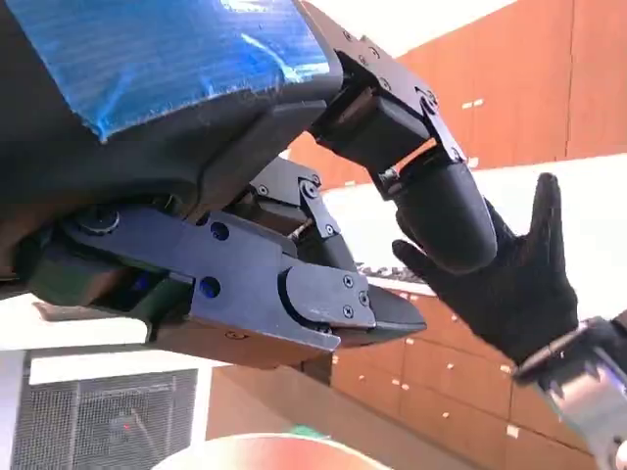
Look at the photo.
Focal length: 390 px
which one closer to camera, the surface at (354, 417) or the surface at (497, 427)? The surface at (497, 427)
What depth would a depth sensor at the camera report for the surface at (445, 322)? 215 centimeters
What depth does the camera see the surface at (200, 434) at? 124 centimeters
Does the gap between the lens and the surface at (458, 97) exceed 340 centimeters? Write 1 for yes and 0 for no. 0
In this picture, how far from the camera is the surface at (476, 73)? 216 centimeters
Tell me how far into the scene the surface at (459, 368) sits, measured from the camera. 205 centimeters
